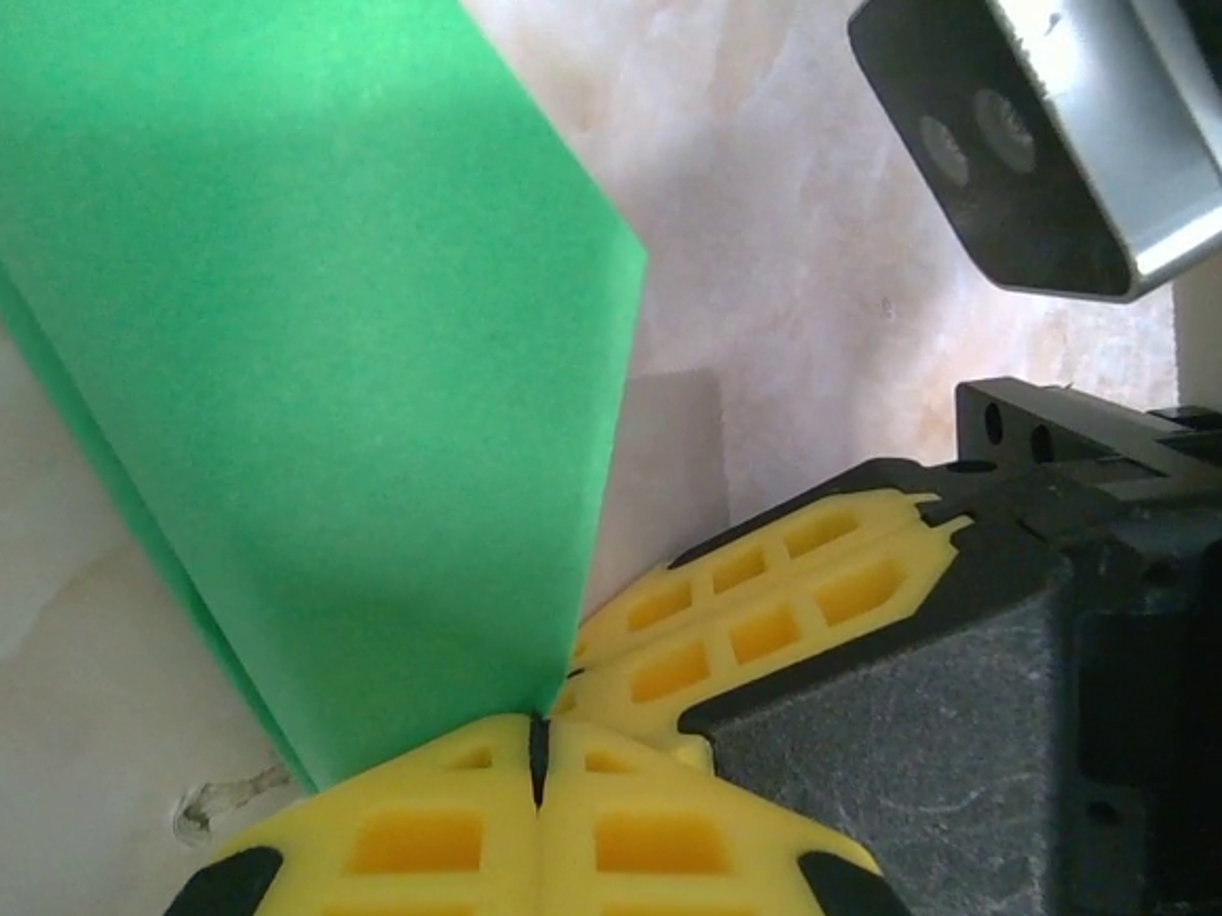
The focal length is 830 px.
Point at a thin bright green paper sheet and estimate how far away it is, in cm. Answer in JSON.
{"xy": [315, 283], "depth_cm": 7.1}
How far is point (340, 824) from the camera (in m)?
0.067
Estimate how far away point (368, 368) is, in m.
0.074
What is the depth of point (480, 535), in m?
0.083
